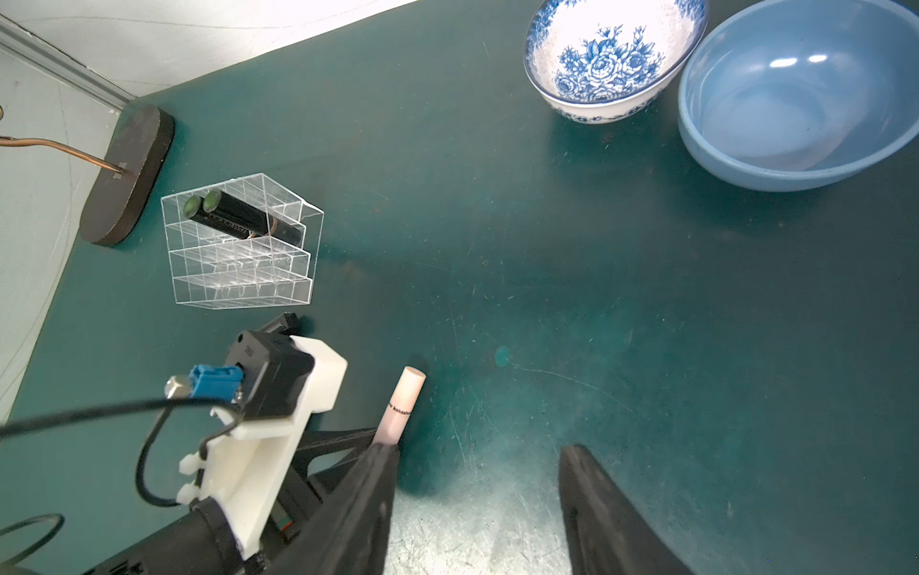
Gripper-frame vertical error to the plain blue bowl at (x=799, y=85)?
A) 101 mm up
B) 101 mm down
=> A
Determine the lateral and vertical displacement of the end effector required to align it with the blue-and-white bowl at (x=608, y=51) in the gripper frame.
A) 110 mm right, then 126 mm up
B) 110 mm left, then 126 mm up
C) 110 mm left, then 126 mm down
D) 110 mm right, then 126 mm down
=> A
Please report the left/right offset of the plain blue bowl at (x=799, y=85) from the gripper.
A) 223 mm right
B) 223 mm left
=> A
How far does the hand need to go straight ahead to be even with the plain blue bowl at (x=799, y=85)?
A) 81 mm
B) 124 mm
C) 53 mm
D) 191 mm
=> D
